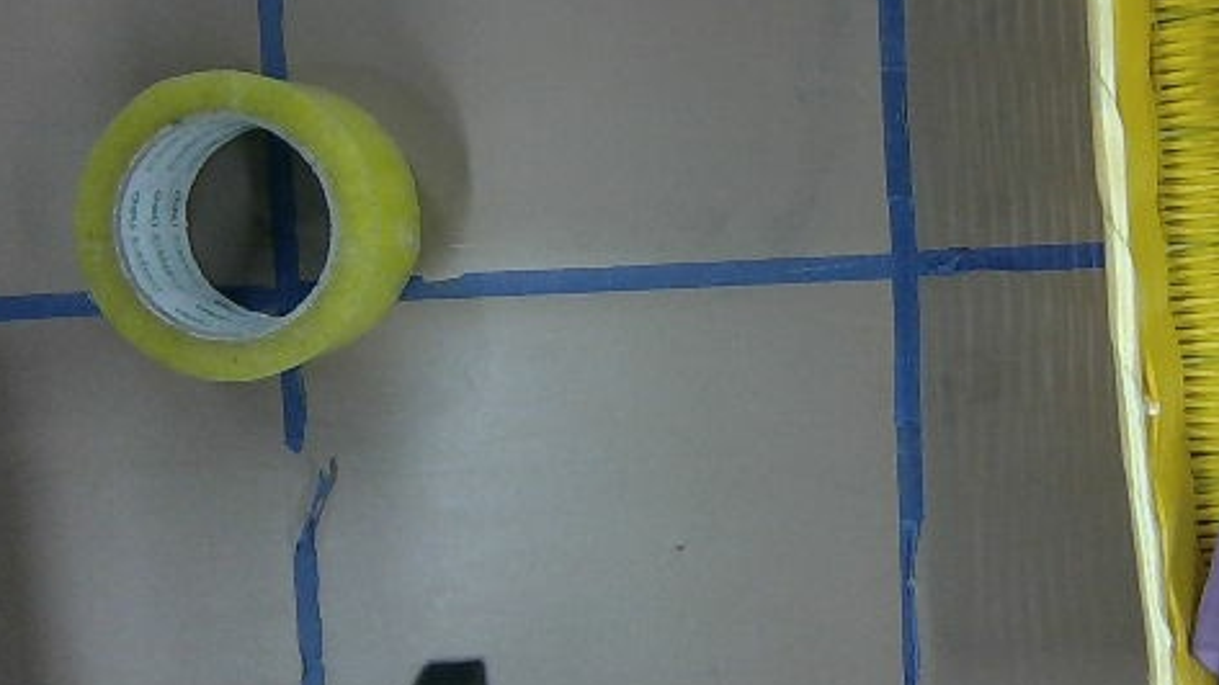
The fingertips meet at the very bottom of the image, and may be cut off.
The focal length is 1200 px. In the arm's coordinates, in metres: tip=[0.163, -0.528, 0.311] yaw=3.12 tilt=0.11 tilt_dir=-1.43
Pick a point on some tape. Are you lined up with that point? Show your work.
Tape: at (148, 287)
Going straight down, the gripper lands at: (811, 403)
Gap right in the picture ≈ -0.239 m
Gap up in the picture ≈ 0.052 m
Picture right, in the arm's axes = (cos(yaw), sin(yaw)) = (cos(3.12), sin(3.12)) = (-1.000, 0.022)
Picture up, in the arm's axes = (-sin(yaw), cos(yaw)) = (-0.022, -1.000)
Move = gap right * picture right + gap up * picture up = -0.239 * (-1.000, 0.022) + 0.052 * (-0.022, -1.000) = (0.238, -0.057) m
Goal = tip + move = (0.163, -0.528) + (0.238, -0.057) = (0.401, -0.585) m
Distance to move = sqrt(0.238^2 + (-0.057)^2) = 0.245 m
Lined up (within 0.02 m)? 0.245 >= 0.02, so no
